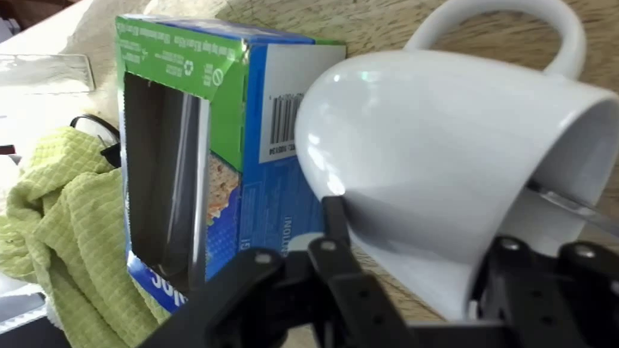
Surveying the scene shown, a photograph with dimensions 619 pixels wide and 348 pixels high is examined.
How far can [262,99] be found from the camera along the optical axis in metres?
0.219

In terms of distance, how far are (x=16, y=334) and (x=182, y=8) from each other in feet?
1.150

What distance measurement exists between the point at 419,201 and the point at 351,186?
30 mm

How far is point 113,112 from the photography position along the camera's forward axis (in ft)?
1.544

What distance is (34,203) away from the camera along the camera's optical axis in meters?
0.454

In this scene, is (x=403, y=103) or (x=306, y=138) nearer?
(x=403, y=103)

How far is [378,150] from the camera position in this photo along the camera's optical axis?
152 millimetres

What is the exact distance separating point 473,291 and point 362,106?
0.239ft

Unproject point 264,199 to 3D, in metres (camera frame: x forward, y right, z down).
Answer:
(0.246, -0.025, 0.014)

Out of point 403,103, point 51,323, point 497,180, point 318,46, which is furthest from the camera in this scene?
point 51,323

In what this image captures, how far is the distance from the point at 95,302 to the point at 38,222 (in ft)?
0.327

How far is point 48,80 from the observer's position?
1.500 ft

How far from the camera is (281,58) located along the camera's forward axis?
0.219 meters

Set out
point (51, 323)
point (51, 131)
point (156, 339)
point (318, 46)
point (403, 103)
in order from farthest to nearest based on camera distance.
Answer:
point (51, 131) > point (51, 323) > point (318, 46) > point (403, 103) > point (156, 339)

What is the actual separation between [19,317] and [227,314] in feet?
1.581

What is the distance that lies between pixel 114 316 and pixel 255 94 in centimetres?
33.1

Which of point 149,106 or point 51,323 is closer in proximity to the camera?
point 149,106

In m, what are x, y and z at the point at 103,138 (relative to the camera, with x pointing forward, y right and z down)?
(0.473, -0.222, -0.038)

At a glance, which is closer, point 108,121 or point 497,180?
point 497,180

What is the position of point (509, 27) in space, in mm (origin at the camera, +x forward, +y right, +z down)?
(197, 89, -65)

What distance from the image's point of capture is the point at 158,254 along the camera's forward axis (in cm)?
31.9

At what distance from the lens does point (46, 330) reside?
44.0cm

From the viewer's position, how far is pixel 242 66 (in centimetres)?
20.6
